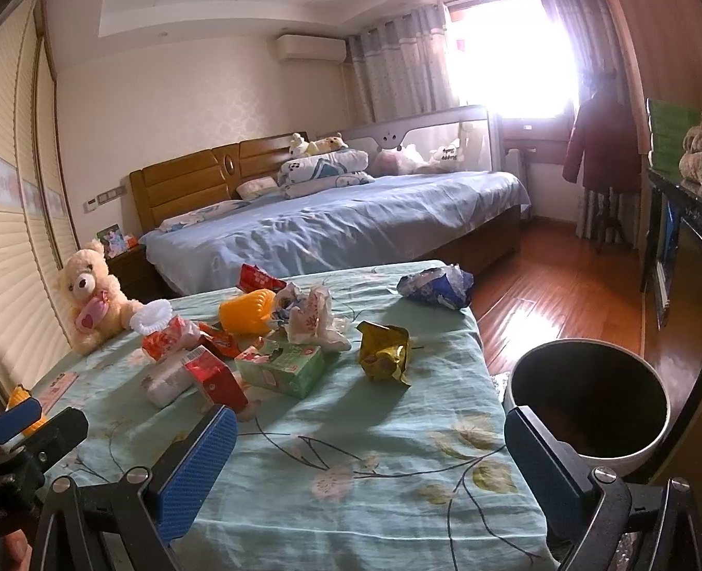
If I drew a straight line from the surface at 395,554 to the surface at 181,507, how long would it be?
14.2 centimeters
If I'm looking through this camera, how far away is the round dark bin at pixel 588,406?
32.1 centimeters
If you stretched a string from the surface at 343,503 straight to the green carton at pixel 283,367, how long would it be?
14.8 centimeters
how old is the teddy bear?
Can't tell from a photo.
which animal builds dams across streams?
Beavers build dams across streams.
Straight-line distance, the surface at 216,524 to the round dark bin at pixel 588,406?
44.9 centimeters
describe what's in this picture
A bedroom seen past black and blue gripper jaws, with crumpled wrappers, small cartons and a teddy bear on a floral cloth in front of a bed, and an open bin to the right.
